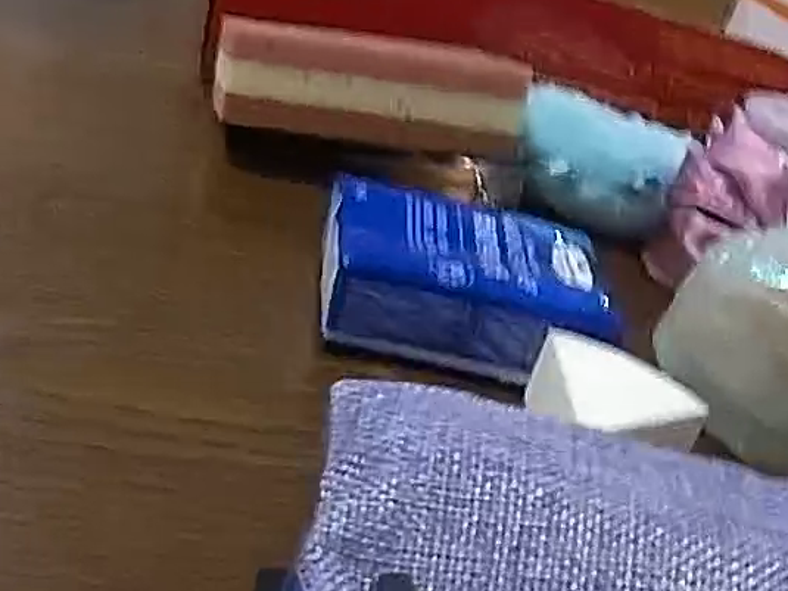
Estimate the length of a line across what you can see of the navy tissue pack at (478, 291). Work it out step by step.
Real span ≈ 7.8 cm
Edge pixels: (321, 258), (625, 323)
Apparent span = √((625 − 321)² + (323 − 258)²) = 311 px
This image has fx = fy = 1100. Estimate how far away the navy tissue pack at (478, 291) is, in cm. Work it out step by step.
Distance from the camera = focal length × real span / apparent span = 1100 × 7.8 / 311 = 27.6 cm
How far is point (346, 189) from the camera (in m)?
0.292
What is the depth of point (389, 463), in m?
0.167
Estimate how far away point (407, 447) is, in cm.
16.8
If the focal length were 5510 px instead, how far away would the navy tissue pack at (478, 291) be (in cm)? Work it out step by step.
Distance from the camera = focal length × real span / apparent span = 5510 × 7.8 / 311 = 138.2 cm
